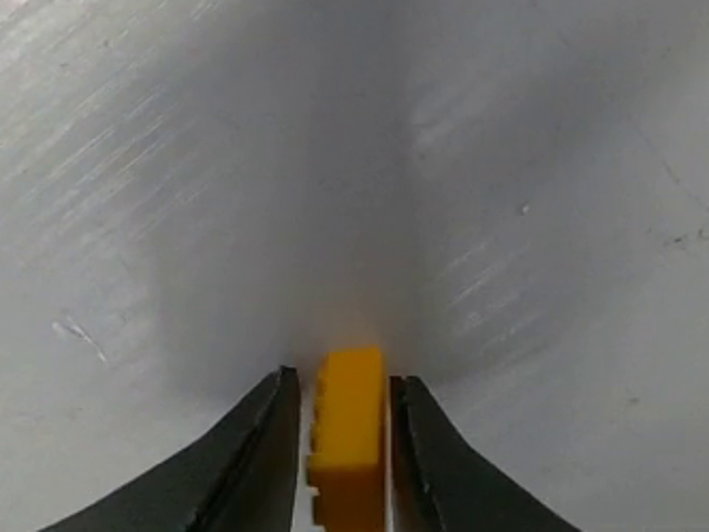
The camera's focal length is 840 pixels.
Q: Is the point at x=669, y=449 at a shallower depth than the point at x=394, y=242? Write 1 for yes and 0 for no.
A: 0
Q: What is the depth value of the point at x=135, y=308? (in inches)
A: roughly 5.6 inches
Q: Please tell me the depth of the point at x=199, y=231 as seen from the camera. (in inches)
A: roughly 5.4 inches
Q: Work out how far the point at x=274, y=171 is from the camera's viewpoint. (in inches)
A: roughly 5.3 inches
Q: distance from camera to the point at x=680, y=58? (in inches)
A: roughly 5.1 inches
Q: please estimate depth for the point at x=255, y=33
(in inches)
A: roughly 4.9 inches
